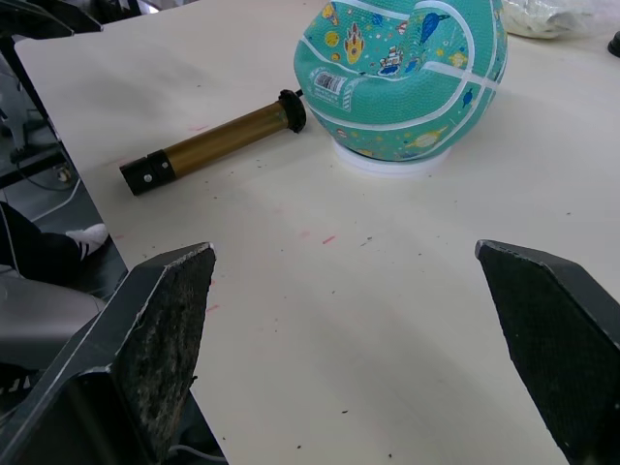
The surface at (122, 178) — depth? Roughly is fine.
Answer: 37cm.
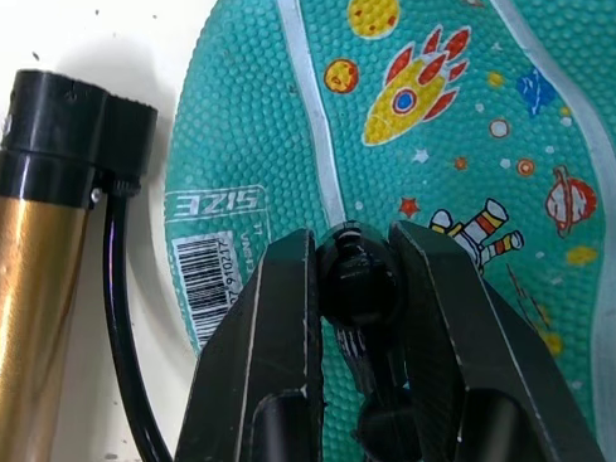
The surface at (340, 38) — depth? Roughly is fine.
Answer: 12cm.
